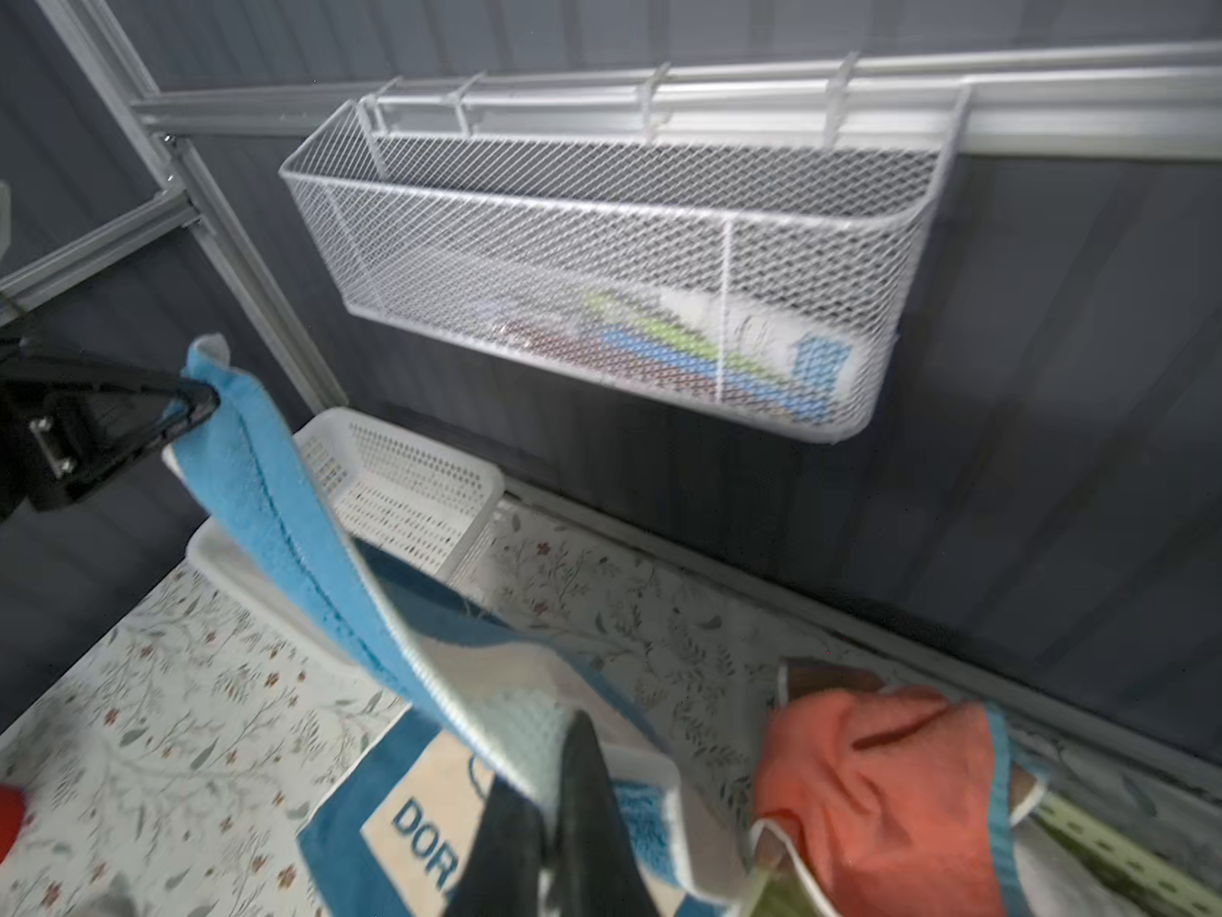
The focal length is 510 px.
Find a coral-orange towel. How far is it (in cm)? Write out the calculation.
Location: (883, 772)
Opposite edges: (754, 802), (1008, 802)
Size in pixels = 1008 - 754 = 254 px
Actual size: about 17.1 cm
Depth = focal length * actual size / size in pixels = 510 * 17.1 / 254 = 34.3 cm
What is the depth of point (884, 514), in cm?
43.5
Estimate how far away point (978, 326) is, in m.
0.301
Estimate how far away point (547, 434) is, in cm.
64.5
